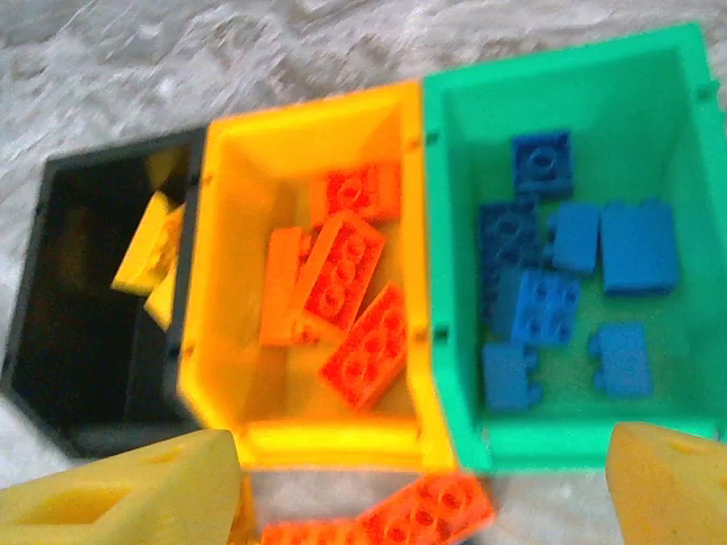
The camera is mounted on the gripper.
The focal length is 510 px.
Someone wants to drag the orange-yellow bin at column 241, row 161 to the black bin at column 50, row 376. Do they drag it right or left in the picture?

left

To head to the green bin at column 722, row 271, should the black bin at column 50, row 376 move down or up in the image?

up

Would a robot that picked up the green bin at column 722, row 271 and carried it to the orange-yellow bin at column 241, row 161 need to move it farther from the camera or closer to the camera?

farther

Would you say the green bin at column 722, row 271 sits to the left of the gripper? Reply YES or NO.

NO.

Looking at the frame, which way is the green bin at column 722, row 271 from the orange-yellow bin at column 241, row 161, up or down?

down

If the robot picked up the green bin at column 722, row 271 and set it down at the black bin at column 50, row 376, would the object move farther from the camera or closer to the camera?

farther

